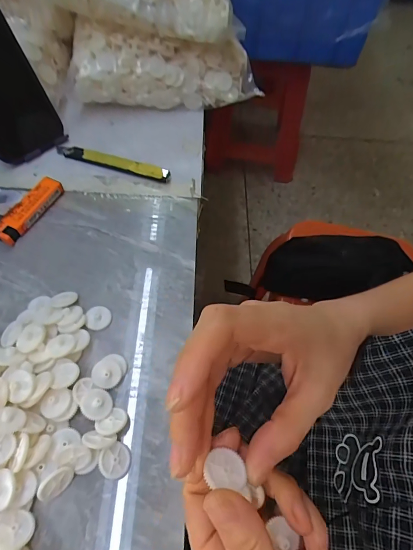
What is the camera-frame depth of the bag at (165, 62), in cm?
43.2
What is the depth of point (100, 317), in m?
0.289
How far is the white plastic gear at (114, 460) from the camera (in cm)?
23.2
